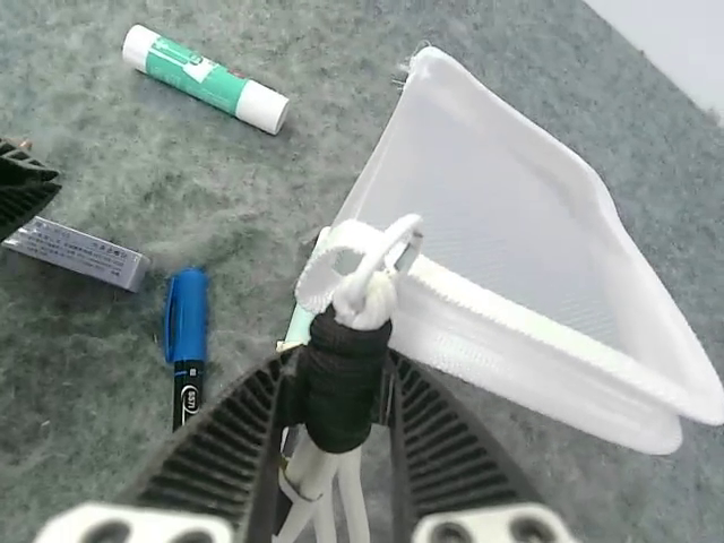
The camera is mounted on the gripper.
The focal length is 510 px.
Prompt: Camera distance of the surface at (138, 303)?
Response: approx. 23.5 cm

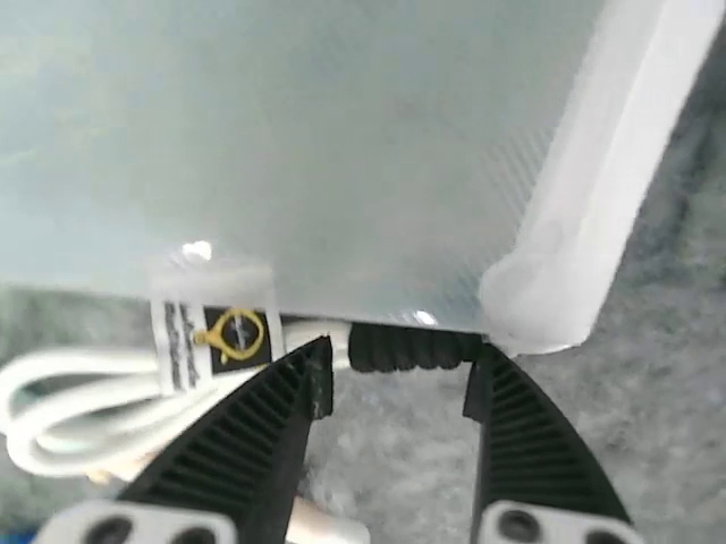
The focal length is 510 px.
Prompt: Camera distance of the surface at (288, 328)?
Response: approx. 14.1 cm

